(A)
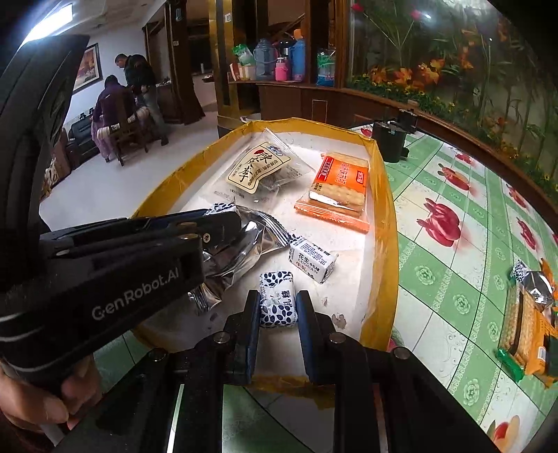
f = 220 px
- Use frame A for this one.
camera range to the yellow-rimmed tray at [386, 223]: 0.143 m
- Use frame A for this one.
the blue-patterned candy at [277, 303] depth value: 0.120 m
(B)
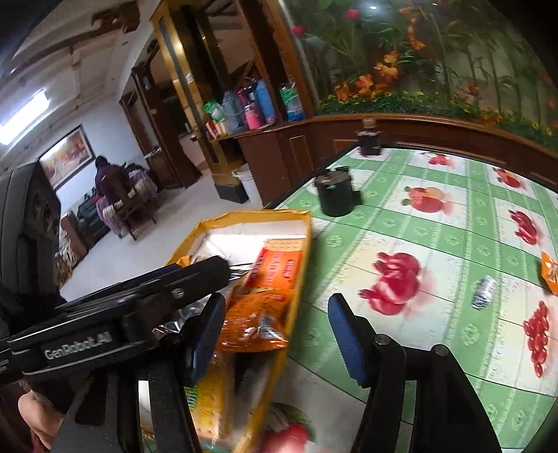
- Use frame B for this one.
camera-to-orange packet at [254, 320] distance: 0.158 m
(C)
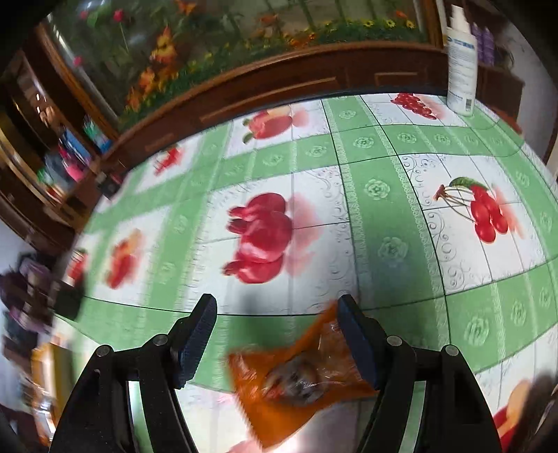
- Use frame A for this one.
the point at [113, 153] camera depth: 2.278 m
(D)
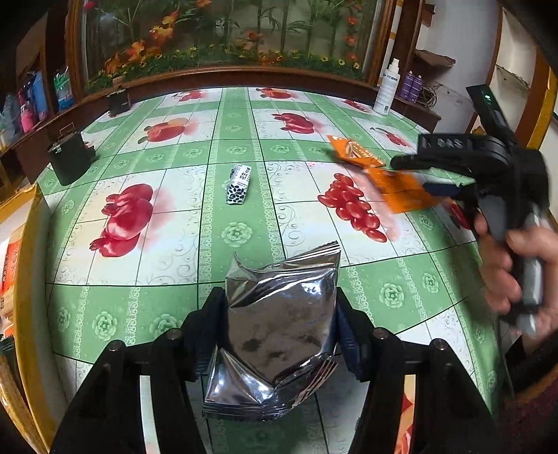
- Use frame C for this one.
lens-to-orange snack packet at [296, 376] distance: 0.099 m
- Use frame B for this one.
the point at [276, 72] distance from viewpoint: 1.181 m
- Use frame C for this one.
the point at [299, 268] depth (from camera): 0.153 m
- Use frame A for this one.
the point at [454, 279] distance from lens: 0.149 m
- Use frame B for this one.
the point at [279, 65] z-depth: 1.165 m
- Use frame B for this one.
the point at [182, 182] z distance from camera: 3.407 m
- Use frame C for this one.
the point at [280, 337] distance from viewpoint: 0.131 m
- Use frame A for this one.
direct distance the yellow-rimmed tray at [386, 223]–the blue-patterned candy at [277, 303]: 0.097 m
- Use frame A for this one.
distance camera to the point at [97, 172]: 2.128 m
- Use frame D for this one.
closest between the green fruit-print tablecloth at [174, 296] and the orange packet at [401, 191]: the green fruit-print tablecloth
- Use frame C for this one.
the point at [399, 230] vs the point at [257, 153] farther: the point at [257, 153]
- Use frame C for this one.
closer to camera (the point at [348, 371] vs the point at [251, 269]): the point at [348, 371]
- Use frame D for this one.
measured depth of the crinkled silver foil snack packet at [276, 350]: 0.086 m
